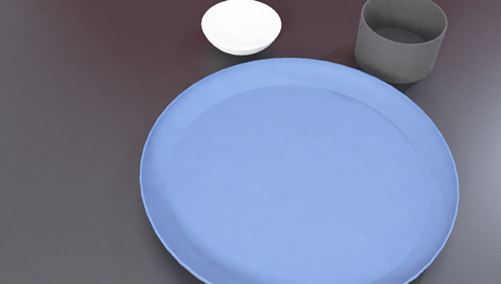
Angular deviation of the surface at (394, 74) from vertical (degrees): 1°
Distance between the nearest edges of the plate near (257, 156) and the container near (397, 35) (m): 0.023 m
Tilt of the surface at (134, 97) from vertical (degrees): 90°
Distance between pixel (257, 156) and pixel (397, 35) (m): 0.217 m
